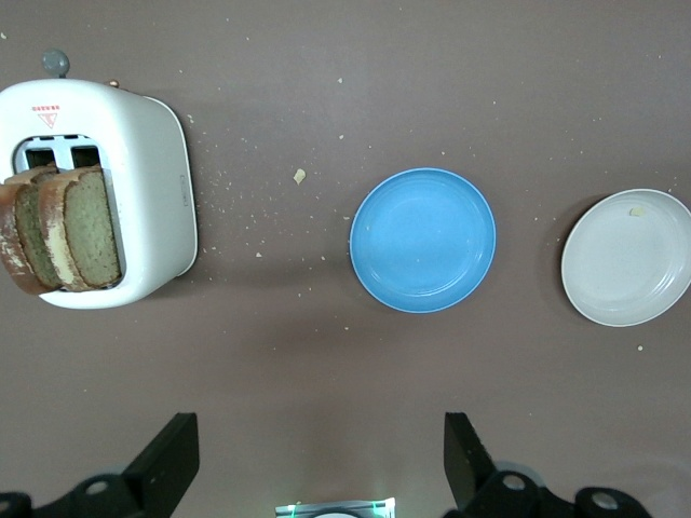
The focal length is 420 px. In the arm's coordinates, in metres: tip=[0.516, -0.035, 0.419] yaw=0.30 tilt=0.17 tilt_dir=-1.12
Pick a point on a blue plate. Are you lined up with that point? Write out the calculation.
Blue plate: at (423, 232)
Going straight down, the gripper lands at: (333, 229)
Error right in the image ~ 0.126 m
Error up in the image ~ -0.006 m
Image right, in the arm's axes = (cos(yaw), sin(yaw)) = (cos(0.30), sin(0.30)) = (0.955, 0.296)
Image up, in the arm's axes = (-sin(yaw), cos(yaw)) = (-0.296, 0.955)
Move = error right * image right + error up * image up = 0.126 * (0.955, 0.296) + (-0.006) * (-0.296, 0.955) = (0.122, 0.032) m
Goal = tip + move = (0.516, -0.035) + (0.122, 0.032) = (0.638, -0.003) m
Length of the move = sqrt(0.122**2 + 0.032**2) = 0.126 m
Lined up (within 0.02 m)? 0.126 >= 0.02, so no
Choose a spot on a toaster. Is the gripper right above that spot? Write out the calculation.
Toaster: at (70, 123)
Going straight down, the gripper lands at: (333, 229)
Error right in the image ~ -0.238 m
Error up in the image ~ 0.134 m
Image right, in the arm's axes = (cos(yaw), sin(yaw)) = (cos(0.30), sin(0.30)) = (0.955, 0.296)
Image up, in the arm's axes = (-sin(yaw), cos(yaw)) = (-0.296, 0.955)
Move = error right * image right + error up * image up = -0.238 * (0.955, 0.296) + 0.134 * (-0.296, 0.955) = (-0.267, 0.058) m
Goal = tip + move = (0.516, -0.035) + (-0.267, 0.058) = (0.249, 0.023) m
Length of the move = sqrt((-0.267)**2 + 0.058**2) = 0.273 m
Lined up (within 0.02 m)? 0.273 >= 0.02, so no
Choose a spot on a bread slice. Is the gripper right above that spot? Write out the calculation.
Bread slice: at (72, 200)
Going straight down, the gripper lands at: (333, 229)
Error right in the image ~ -0.216 m
Error up in the image ~ 0.069 m
Image right, in the arm's axes = (cos(yaw), sin(yaw)) = (cos(0.30), sin(0.30)) = (0.955, 0.296)
Image up, in the arm's axes = (-sin(yaw), cos(yaw)) = (-0.296, 0.955)
Move = error right * image right + error up * image up = -0.216 * (0.955, 0.296) + 0.069 * (-0.296, 0.955) = (-0.227, 0.002) m
Goal = tip + move = (0.516, -0.035) + (-0.227, 0.002) = (0.289, -0.033) m
Length of the move = sqrt((-0.227)**2 + 0.002**2) = 0.227 m
Lined up (within 0.02 m)? 0.227 >= 0.02, so no
